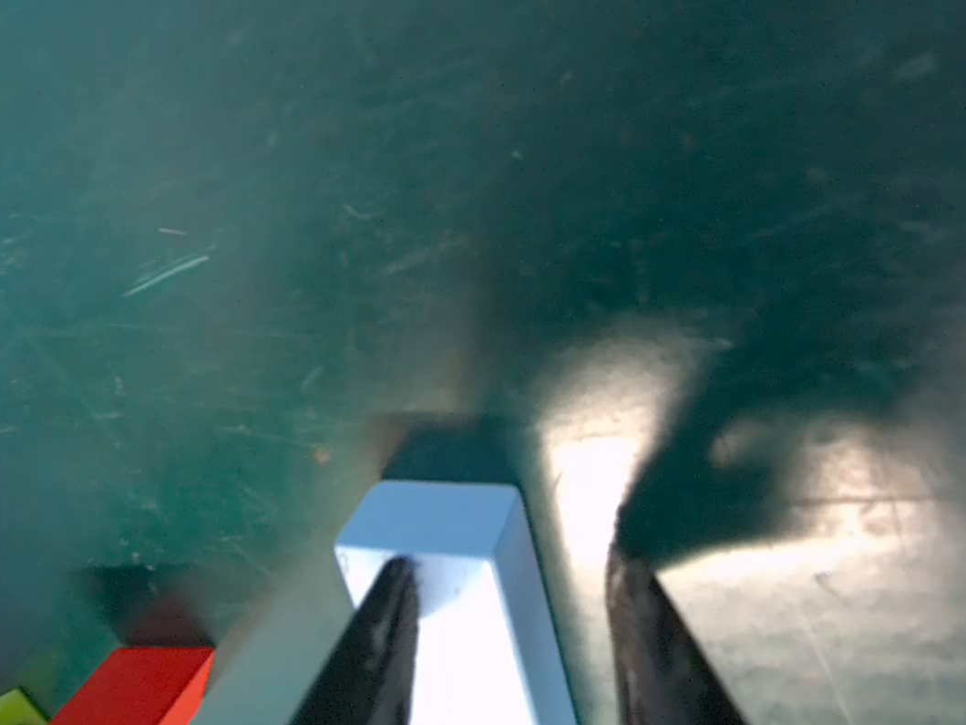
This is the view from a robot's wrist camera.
### how much do we shift the wrist sideways to center the fingers on the light blue wooden bar located at (483, 674)
Answer in meters.
left: 0.007

### How far off is the light blue wooden bar located at (483, 674) from whoever took this picture? Answer in meters. Digits only.
0.098

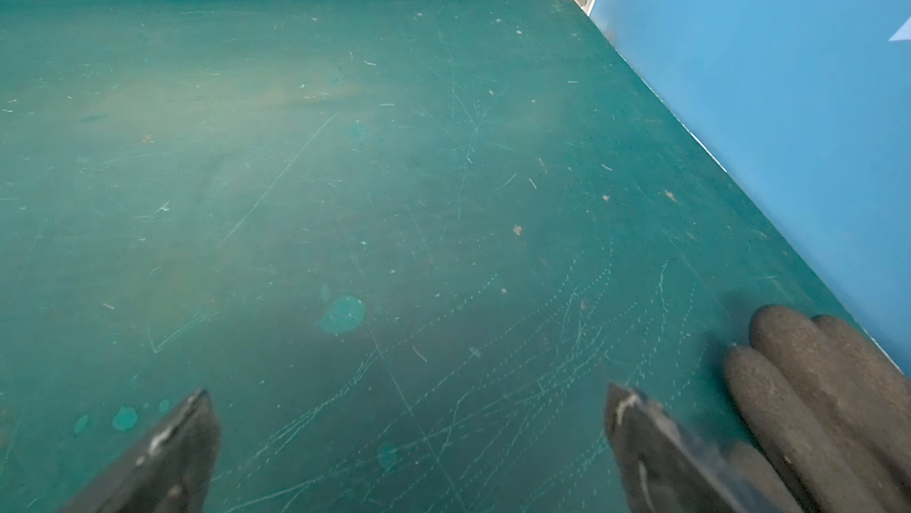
### how much do we shift the wrist sideways to center the fingers on the dark glove located at (854, 411)
Answer in meters.
right: 0.166

### How far off is the dark glove located at (854, 411) from whoever took this picture? Answer in meters. Digits only.
0.157

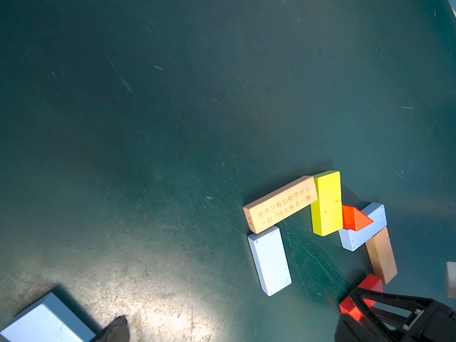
### how much do we shift the wrist sideways to center the fingers on the plain tan bar located at (382, 255)
Answer in meters.
right: 0.183

### How far off is the plain tan bar located at (382, 255) from whoever took this picture? Answer in meters. Digits only.
0.256

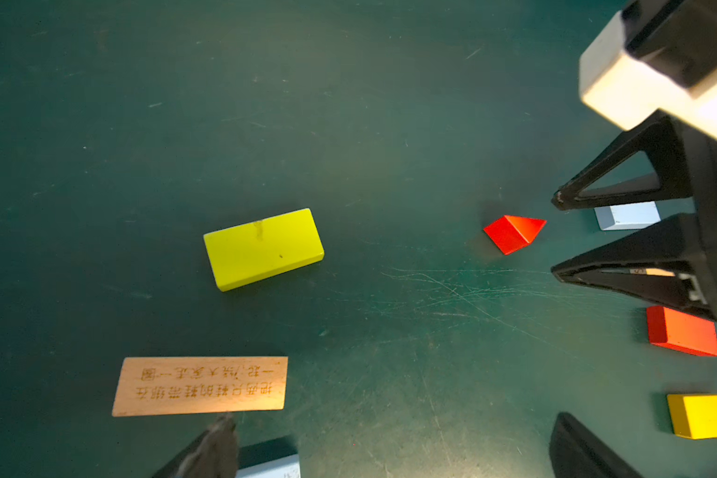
### how much do we shift the wrist sideways to center the fingers on the lime green bar located at (265, 249)
Answer in meters.
left: 0.076

### How far off is the lime green bar located at (265, 249) from whoever took this picture? Answer in meters. Digits only.
0.182

